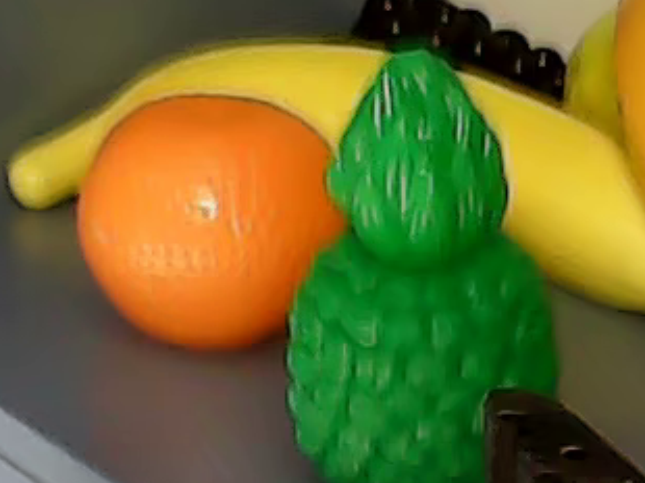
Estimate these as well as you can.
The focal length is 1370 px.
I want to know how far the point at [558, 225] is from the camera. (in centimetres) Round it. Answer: 28 centimetres.
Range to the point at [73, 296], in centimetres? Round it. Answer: 29 centimetres.
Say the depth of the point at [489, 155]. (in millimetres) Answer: 188 millimetres.
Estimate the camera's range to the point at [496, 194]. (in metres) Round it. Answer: 0.19 metres.
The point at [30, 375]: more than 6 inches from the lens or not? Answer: Yes.
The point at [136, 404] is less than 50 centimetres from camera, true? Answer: Yes.
